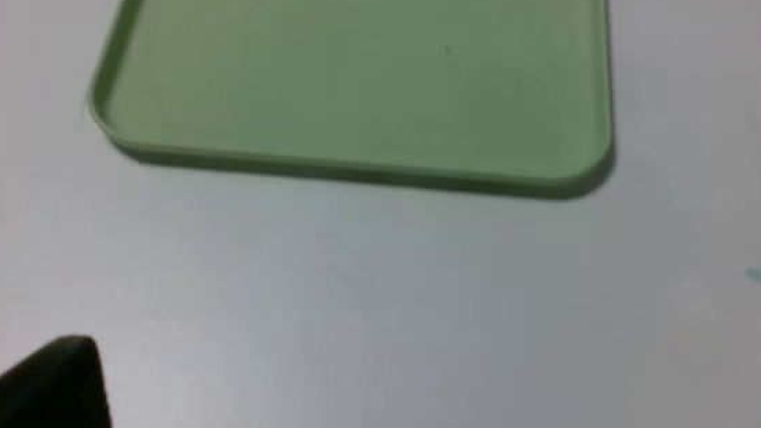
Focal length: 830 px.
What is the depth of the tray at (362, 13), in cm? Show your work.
Physical span ≈ 27.3 cm
Edges: (114, 22), (604, 22)
Apparent span = 604 - 114 = 490 px
Distance from the camera = focal length × physical span / apparent span = 830 × 27.3 / 490 = 46.2 cm
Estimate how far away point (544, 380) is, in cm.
37.0
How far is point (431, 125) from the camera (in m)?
0.439
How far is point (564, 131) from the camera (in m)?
0.439
